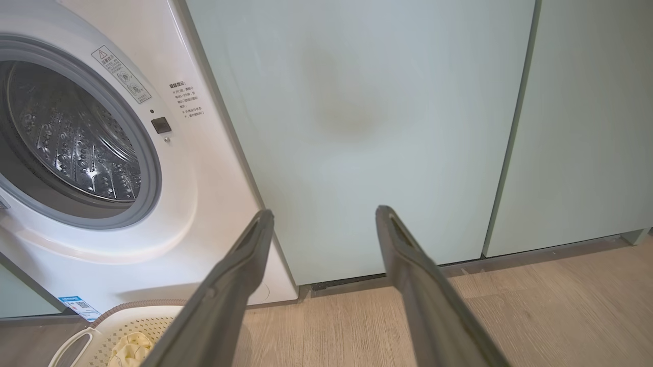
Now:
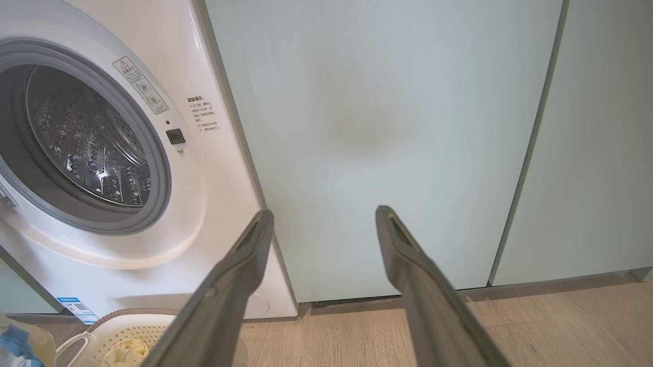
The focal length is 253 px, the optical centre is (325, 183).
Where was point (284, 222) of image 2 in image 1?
[277, 205]
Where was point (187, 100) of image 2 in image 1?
[170, 86]
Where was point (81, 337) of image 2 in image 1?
[85, 333]
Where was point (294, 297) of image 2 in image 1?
[293, 282]
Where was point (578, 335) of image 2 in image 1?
[572, 299]
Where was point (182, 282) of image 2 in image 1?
[181, 272]
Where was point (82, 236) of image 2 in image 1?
[77, 233]
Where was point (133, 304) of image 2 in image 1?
[135, 298]
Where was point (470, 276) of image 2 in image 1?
[463, 250]
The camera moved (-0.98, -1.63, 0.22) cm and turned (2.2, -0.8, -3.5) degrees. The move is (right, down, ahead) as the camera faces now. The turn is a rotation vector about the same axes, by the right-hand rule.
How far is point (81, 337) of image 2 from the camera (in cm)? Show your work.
Same point in image 1: (85, 333)
Lens distortion: too large to triangulate
Depth ~ 47.5 cm
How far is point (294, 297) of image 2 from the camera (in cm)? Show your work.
Same point in image 1: (293, 282)
Lens distortion: small
Corrected for the turn = (293, 282) rotated by (-2.2, 0.8, 3.5) degrees = (290, 291)
Disparity in y = 291 - 297 = -6 px, too small to triangulate
Depth ~ 56.8 cm
